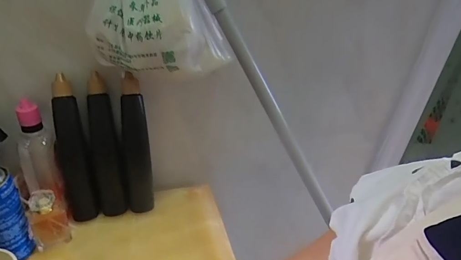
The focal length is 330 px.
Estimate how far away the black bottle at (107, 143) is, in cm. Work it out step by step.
Endpoints: (91, 71), (115, 215)
Physical size ≈ 26.0 cm
Size in pixels = √((115 - 91)² + (215 - 71)²) = 146 px
Distance = focal length · physical size / size in pixels = 330 · 26.0 / 146 = 58.8 cm
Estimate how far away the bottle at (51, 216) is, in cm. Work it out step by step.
Endpoints: (39, 189), (57, 243)
Physical size ≈ 9.4 cm
Size in pixels = √((57 - 39)² + (243 - 189)²) = 57 px
Distance = focal length · physical size / size in pixels = 330 · 9.4 / 57 = 54.4 cm
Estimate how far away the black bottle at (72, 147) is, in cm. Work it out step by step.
Endpoints: (56, 74), (85, 221)
Physical size ≈ 25.8 cm
Size in pixels = √((85 - 56)² + (221 - 74)²) = 150 px
Distance = focal length · physical size / size in pixels = 330 · 25.8 / 150 = 56.8 cm
